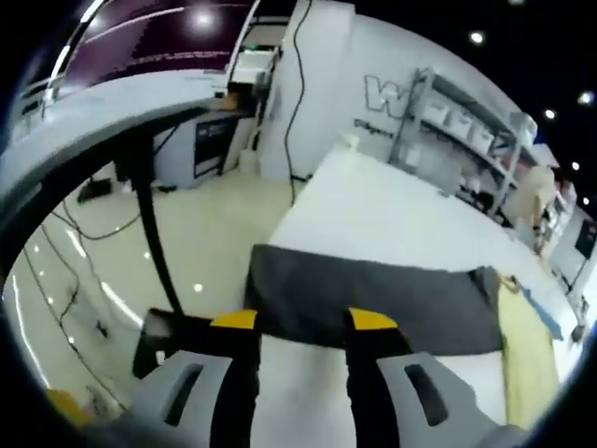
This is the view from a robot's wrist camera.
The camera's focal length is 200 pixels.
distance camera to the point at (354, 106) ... 213 cm
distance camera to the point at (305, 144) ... 231 cm
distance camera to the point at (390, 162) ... 227 cm
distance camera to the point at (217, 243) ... 133 cm
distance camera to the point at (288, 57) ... 170 cm
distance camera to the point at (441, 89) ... 151 cm
